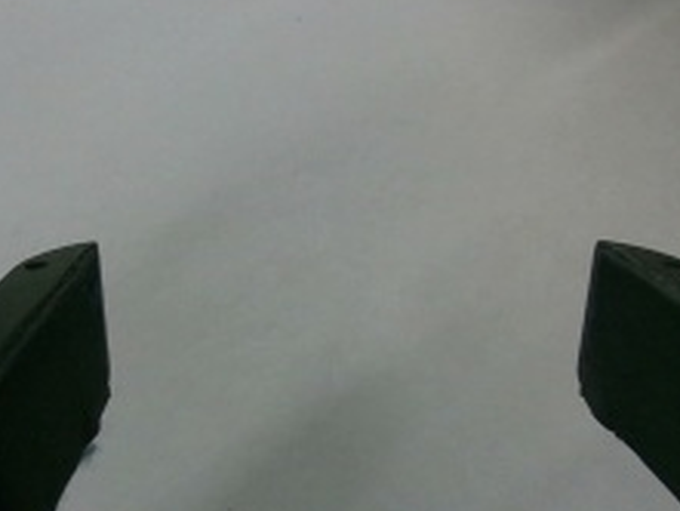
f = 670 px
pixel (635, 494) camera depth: 15 cm
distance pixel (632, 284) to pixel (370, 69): 13 cm
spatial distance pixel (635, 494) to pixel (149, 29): 19 cm
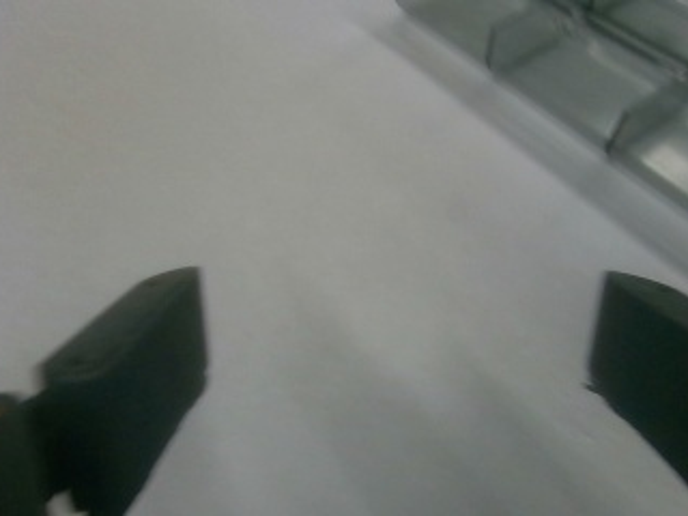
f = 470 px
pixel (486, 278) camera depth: 17 cm
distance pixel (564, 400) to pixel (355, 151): 13 cm
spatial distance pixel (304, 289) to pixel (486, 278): 7 cm
